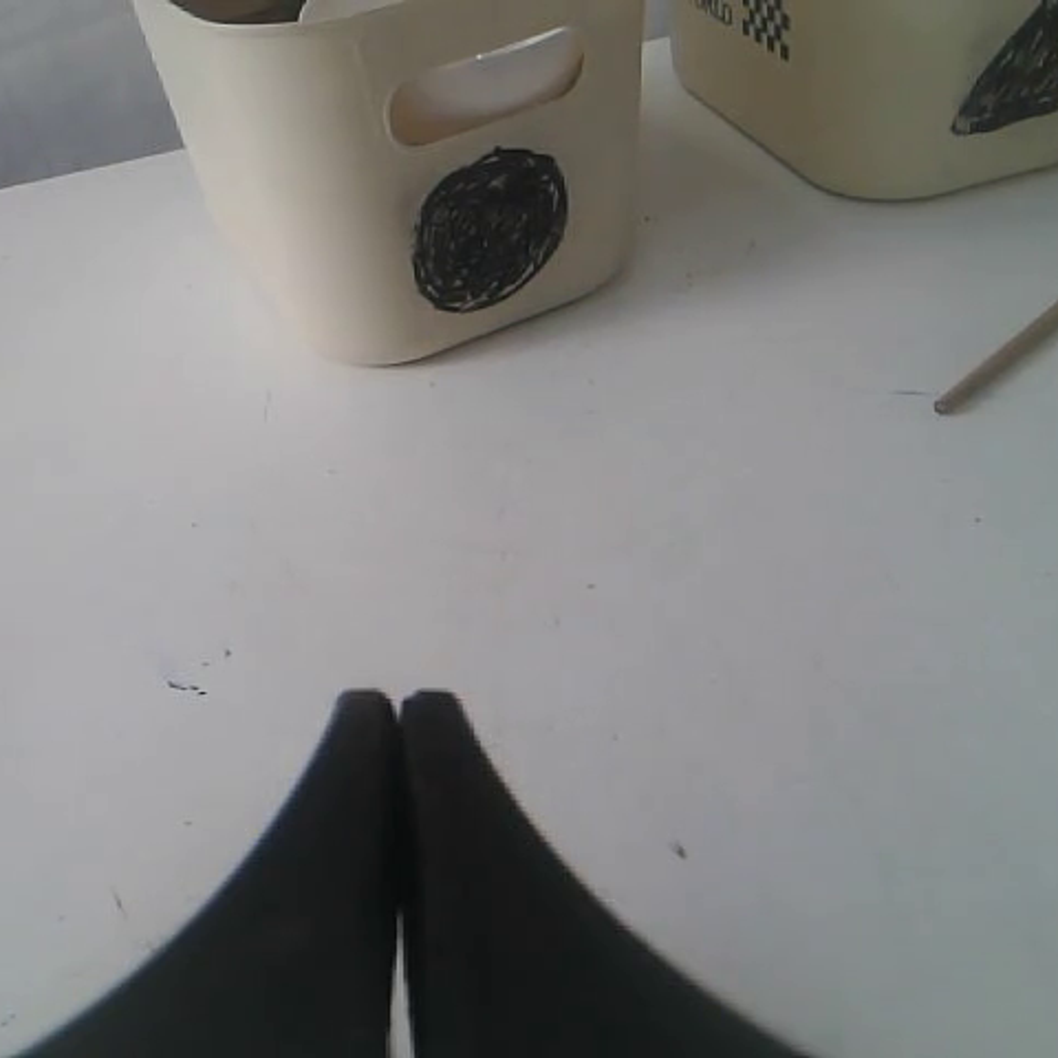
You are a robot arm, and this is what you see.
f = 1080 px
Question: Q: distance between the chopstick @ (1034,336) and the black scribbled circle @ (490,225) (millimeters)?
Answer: 207mm.

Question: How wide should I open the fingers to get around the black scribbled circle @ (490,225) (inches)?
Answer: 2.7in.

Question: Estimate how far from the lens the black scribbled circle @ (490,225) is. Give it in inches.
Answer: 16.9in.

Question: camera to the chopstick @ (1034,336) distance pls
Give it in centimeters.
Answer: 40.9cm.

